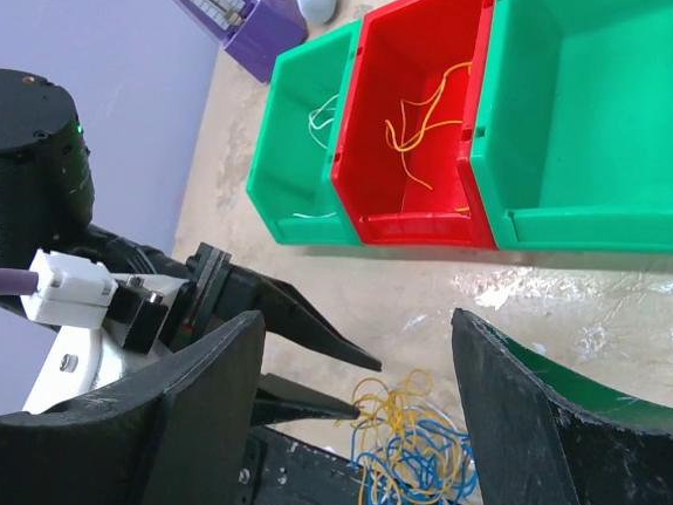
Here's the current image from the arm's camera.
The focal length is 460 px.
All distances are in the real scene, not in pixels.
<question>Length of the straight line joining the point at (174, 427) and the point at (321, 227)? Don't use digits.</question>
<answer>thirty-three centimetres</answer>
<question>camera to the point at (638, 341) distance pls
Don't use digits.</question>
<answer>twenty-four centimetres</answer>
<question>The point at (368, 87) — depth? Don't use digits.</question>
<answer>thirty-six centimetres</answer>
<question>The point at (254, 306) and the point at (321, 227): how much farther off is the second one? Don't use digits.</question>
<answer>nineteen centimetres</answer>
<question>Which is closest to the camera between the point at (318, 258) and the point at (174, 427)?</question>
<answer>the point at (174, 427)</answer>
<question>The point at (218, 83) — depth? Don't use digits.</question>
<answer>seventy-five centimetres</answer>
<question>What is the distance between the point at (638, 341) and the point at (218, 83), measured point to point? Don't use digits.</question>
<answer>seventy centimetres</answer>
